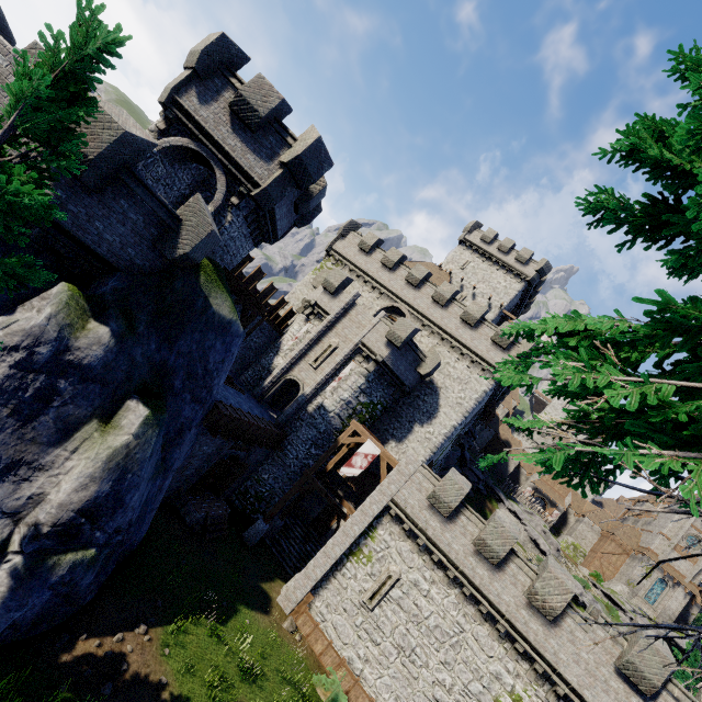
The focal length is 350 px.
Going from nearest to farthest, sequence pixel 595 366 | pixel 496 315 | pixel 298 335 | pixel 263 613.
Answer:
pixel 595 366 < pixel 263 613 < pixel 298 335 < pixel 496 315

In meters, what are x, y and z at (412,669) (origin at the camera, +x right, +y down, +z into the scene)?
(3.03, 15.56, 17.14)

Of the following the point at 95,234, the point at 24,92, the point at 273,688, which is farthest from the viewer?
the point at 273,688

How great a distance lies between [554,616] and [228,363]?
1885 cm

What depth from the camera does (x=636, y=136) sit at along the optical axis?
3229 mm

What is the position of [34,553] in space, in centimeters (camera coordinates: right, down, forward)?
(-836, 535, 927)

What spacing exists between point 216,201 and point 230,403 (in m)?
10.4

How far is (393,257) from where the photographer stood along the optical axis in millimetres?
31891

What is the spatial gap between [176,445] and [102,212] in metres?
8.80

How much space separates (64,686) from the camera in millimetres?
8953

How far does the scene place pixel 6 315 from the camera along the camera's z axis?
30.2 feet

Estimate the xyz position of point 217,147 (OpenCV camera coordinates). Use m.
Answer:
(-5.39, -8.23, 14.20)

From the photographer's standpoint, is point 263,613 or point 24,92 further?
point 263,613

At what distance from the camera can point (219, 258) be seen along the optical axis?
54.5 ft

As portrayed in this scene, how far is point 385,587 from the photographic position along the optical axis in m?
18.5

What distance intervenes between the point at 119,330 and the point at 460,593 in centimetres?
1931

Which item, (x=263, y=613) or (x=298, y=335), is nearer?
(x=263, y=613)

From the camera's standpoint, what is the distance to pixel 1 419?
8.80 meters

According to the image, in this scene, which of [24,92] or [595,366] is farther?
[24,92]

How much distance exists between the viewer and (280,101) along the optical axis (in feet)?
46.1

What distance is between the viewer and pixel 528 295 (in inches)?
1770

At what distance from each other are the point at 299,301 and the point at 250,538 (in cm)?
2020

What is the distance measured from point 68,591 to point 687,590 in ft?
220
